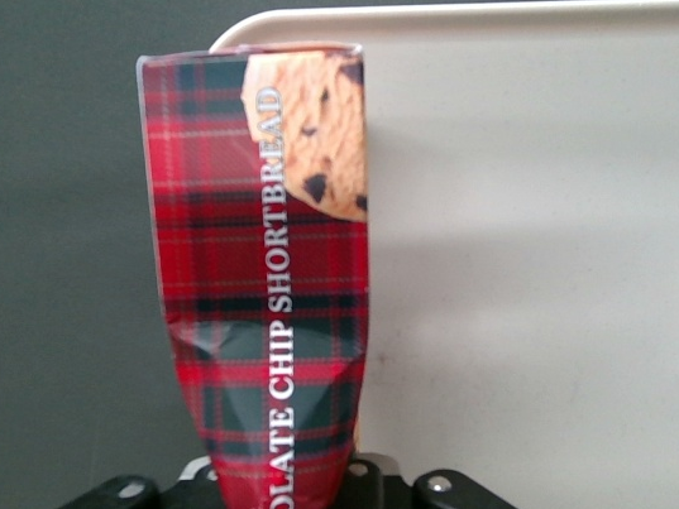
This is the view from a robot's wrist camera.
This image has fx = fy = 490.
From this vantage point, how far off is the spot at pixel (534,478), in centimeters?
It's roughly 19.5 cm from the lens.
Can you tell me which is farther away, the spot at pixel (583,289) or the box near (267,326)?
The farther one is the spot at pixel (583,289).
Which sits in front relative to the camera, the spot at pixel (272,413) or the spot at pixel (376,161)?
The spot at pixel (272,413), it seems.
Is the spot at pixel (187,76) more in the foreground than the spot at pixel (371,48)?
yes
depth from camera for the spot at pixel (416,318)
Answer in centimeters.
The camera is 18.5 cm from the spot at pixel (416,318).
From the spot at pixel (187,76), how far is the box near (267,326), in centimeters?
4.6 cm
